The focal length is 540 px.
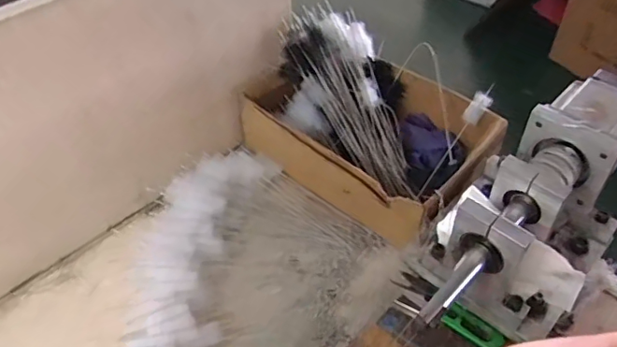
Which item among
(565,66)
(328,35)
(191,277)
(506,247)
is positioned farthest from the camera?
(565,66)

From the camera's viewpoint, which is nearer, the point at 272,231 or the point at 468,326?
the point at 468,326

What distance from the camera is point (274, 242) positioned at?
0.605m

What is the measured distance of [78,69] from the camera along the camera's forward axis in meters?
0.515

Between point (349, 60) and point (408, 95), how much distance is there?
0.099 m

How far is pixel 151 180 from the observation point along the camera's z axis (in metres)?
0.646

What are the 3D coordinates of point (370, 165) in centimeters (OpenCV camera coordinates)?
(7.4, -1.0, 63.8)

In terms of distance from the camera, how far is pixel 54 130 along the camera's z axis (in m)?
0.532

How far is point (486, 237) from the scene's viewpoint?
422 millimetres

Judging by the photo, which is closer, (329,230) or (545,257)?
(545,257)

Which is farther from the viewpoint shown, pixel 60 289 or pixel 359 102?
pixel 359 102

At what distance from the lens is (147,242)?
573mm

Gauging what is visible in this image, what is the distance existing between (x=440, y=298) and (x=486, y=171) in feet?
0.754

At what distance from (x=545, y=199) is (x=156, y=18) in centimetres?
40.9

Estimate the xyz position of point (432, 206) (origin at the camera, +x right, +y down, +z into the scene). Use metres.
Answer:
(0.124, 0.033, 0.533)

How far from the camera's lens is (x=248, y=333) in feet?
1.737

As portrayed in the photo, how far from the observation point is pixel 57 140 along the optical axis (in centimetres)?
54.0

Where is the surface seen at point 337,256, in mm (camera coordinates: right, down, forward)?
(32, 93, 600)

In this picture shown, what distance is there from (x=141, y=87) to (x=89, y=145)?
7.9 cm

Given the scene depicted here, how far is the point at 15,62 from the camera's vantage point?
473 millimetres

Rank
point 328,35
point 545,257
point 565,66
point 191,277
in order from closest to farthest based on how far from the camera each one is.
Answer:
point 545,257 → point 191,277 → point 328,35 → point 565,66

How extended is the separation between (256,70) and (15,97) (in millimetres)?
281

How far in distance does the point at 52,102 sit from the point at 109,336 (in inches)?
8.90
